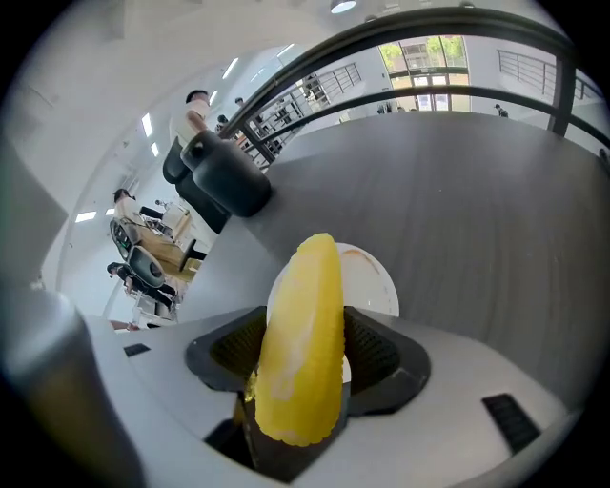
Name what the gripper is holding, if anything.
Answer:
A yellow corn cob
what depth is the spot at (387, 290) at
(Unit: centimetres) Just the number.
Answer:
13.4
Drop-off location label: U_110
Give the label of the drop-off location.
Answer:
U_110
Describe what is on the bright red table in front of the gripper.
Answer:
The table is dark grey rather than red, and it has a white plate and a dark, rounded container on it.
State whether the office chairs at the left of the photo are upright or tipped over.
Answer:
Upright
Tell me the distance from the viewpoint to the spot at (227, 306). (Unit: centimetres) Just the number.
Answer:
24.0
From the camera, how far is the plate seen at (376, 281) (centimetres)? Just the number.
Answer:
14.4
